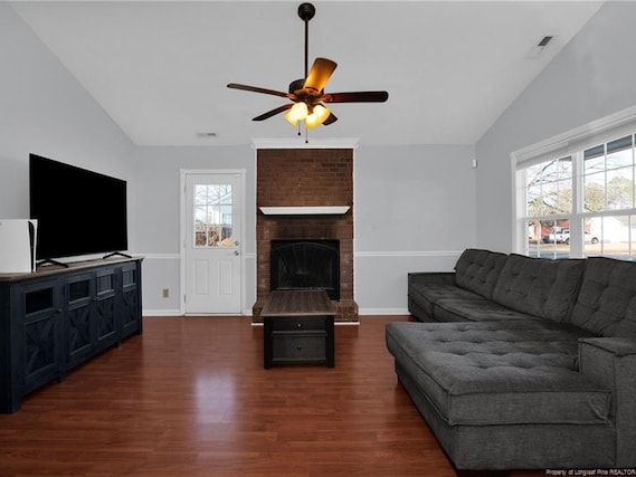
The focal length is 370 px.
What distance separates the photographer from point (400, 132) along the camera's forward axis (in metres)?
5.01

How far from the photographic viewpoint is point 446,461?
6.24ft

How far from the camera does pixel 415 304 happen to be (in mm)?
4740

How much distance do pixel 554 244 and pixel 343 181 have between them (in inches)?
102

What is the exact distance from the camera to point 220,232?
5251 mm

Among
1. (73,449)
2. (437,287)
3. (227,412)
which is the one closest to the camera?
(73,449)

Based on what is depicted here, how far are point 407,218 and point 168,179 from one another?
3.43 m

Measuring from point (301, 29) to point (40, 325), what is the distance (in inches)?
125

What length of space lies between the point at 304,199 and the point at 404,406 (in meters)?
3.24

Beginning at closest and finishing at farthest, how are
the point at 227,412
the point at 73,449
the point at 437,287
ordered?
the point at 73,449 → the point at 227,412 → the point at 437,287

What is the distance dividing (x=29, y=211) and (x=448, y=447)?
3.41m

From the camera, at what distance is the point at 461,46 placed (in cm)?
354

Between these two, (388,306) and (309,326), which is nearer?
(309,326)

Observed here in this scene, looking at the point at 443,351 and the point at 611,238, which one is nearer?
the point at 443,351

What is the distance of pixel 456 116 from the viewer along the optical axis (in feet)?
15.3

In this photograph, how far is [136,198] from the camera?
5.18 metres

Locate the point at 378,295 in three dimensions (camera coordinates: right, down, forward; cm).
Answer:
(86, 81, 534)

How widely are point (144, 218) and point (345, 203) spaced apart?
2836 mm

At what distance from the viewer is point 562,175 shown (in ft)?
12.2

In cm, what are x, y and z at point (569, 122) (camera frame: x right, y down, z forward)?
(228, -105, 345)

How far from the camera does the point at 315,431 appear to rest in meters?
2.16

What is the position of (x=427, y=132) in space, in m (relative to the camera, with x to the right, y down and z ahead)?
(1.46, -1.42, 5.03)
